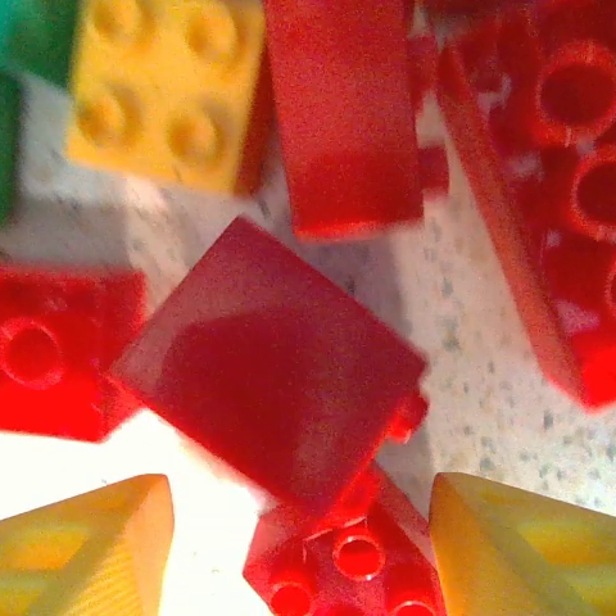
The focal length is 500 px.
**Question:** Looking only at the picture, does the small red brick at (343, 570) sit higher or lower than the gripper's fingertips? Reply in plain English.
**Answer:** In the picture, the small red brick at (343, 570) appears lower than the gripper's fingertips.

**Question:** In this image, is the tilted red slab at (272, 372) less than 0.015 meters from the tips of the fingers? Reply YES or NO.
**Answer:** NO.

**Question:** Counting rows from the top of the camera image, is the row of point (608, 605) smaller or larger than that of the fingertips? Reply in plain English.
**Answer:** The row number is larger for point (608, 605).

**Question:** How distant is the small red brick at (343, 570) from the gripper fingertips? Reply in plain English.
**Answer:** From the end effector fingertips to the small red brick at (343, 570) it is 1.7 centimeters.

